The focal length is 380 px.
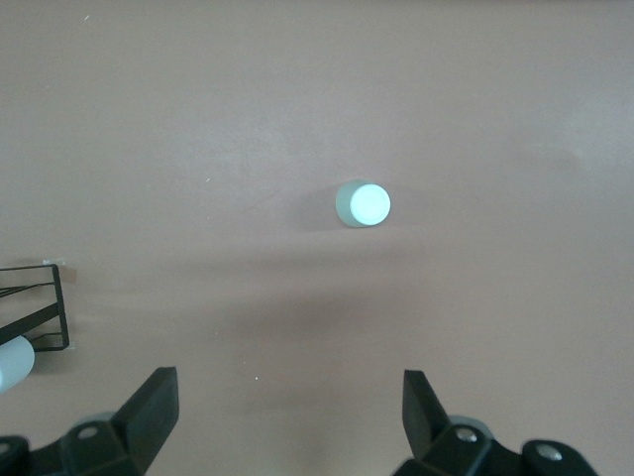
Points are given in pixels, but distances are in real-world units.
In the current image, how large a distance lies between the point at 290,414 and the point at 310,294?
8.21 inches

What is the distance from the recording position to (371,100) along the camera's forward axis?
59.1 centimetres

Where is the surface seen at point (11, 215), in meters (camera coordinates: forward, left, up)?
(0.558, 0.453, 0.035)

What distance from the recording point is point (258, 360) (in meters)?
0.623

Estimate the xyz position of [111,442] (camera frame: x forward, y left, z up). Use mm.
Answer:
(107, 58, -57)

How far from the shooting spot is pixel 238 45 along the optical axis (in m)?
0.561

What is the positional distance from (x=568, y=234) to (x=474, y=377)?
29.5cm

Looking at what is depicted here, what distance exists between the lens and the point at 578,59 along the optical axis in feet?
2.023

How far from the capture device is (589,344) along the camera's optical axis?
68.3 cm

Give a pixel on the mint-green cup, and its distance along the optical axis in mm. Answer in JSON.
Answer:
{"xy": [364, 205], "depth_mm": 525}

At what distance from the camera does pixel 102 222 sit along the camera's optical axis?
1.878 feet

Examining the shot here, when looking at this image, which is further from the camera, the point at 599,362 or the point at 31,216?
the point at 599,362

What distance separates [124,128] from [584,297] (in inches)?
31.85

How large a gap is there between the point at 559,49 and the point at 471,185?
10.21 inches

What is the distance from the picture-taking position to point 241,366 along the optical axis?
621 mm

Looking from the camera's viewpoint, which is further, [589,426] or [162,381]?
[589,426]

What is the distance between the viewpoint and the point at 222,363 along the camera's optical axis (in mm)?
617

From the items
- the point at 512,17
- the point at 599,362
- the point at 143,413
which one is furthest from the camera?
the point at 599,362
